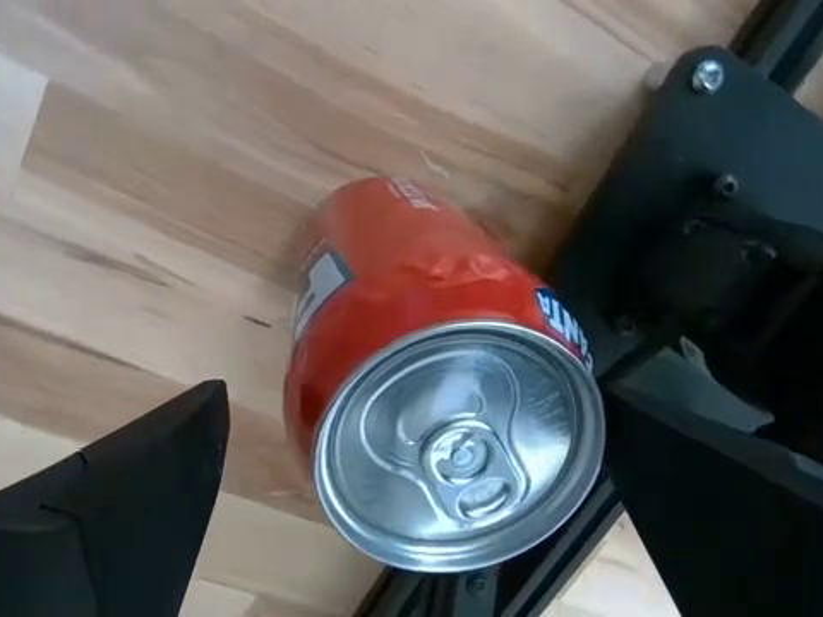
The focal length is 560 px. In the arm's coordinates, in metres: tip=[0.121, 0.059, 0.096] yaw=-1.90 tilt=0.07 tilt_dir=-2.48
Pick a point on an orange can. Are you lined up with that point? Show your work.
Orange can: at (439, 403)
Going straight down, the gripper lands at: (427, 402)
Offset right in the image: about 0.002 m
Offset up in the image: about 0.004 m
Image right, in the arm's axes = (cos(yaw), sin(yaw)) = (cos(-1.90), sin(-1.90)) = (-0.323, -0.946)
Image up, in the arm's axes = (-sin(yaw), cos(yaw)) = (0.946, -0.323)
Move = offset right * image right + offset up * image up = 0.002 * (-0.323, -0.946) + 0.004 * (0.946, -0.323) = (0.003, -0.003) m
New position = tip + move = (0.121, 0.059) + (0.003, -0.003) = (0.124, 0.056) m
Distance to move = sqrt(0.003^2 + (-0.003)^2) = 0.004 m
Lined up (within 0.02 m)? 0.004 < 0.02, so yes
